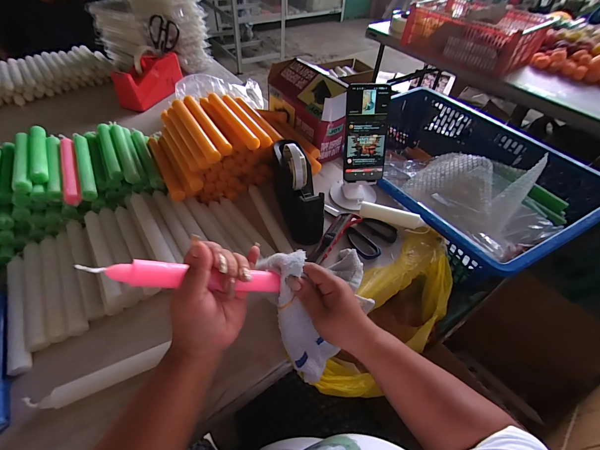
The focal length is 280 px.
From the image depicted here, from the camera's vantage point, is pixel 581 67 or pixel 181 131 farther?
pixel 581 67

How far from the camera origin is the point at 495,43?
3.340 feet

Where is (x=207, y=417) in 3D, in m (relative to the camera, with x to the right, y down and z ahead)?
(-0.110, 0.229, 0.337)

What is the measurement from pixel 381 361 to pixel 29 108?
1.108 meters

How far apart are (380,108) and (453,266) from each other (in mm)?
340

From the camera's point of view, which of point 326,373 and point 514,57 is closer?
point 326,373

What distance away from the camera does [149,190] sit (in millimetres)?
537

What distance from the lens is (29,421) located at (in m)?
0.317

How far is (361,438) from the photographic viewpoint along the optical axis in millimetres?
268

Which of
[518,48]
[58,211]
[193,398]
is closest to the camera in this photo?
[193,398]

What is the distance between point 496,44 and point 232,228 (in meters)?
1.168

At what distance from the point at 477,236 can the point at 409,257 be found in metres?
0.221

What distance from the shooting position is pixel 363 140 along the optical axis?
0.505m

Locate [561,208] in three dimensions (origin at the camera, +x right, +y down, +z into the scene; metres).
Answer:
(0.609, -0.039, 0.662)

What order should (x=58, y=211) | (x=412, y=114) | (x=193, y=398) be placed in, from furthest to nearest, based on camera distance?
(x=412, y=114)
(x=58, y=211)
(x=193, y=398)

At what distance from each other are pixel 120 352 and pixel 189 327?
19.7 centimetres

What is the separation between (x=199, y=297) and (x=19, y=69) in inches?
42.52

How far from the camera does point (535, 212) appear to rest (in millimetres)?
600

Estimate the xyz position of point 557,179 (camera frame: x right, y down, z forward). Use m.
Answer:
(0.594, -0.105, 0.656)

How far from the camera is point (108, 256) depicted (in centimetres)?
43.8

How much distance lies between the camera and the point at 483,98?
5.161 ft

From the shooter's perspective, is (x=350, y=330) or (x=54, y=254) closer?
(x=350, y=330)

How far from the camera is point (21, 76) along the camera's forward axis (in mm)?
809
